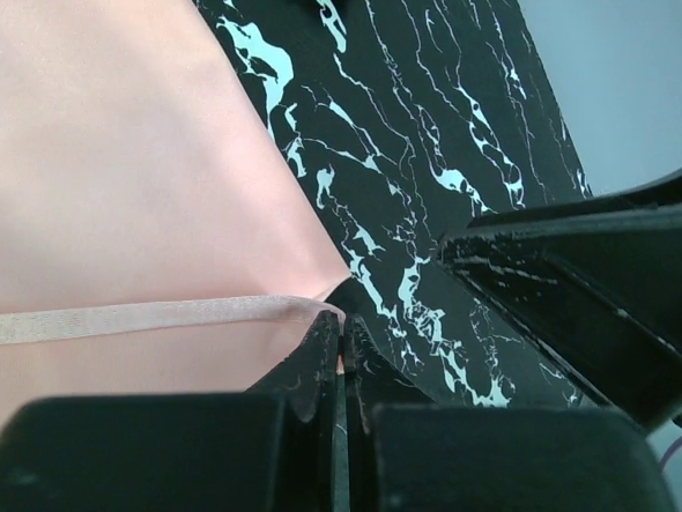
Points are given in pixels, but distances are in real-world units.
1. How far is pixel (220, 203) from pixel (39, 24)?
8.1 cm.
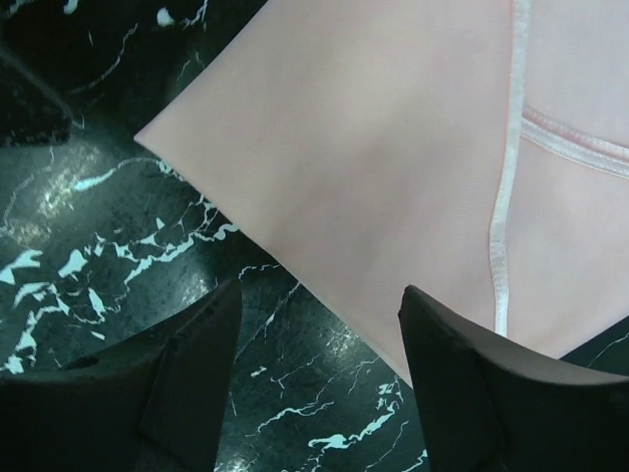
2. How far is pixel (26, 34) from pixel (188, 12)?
6.1 cm.
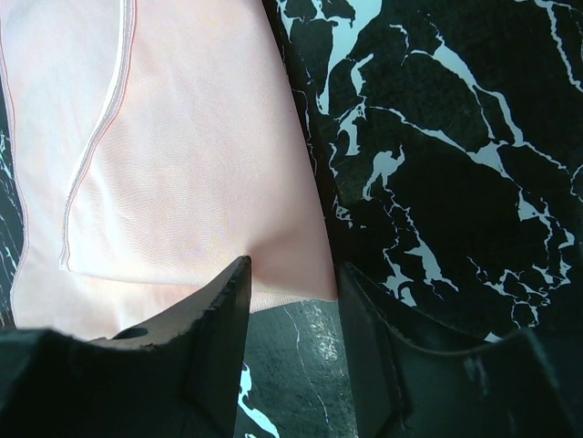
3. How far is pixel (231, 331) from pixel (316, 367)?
7.9 cm.
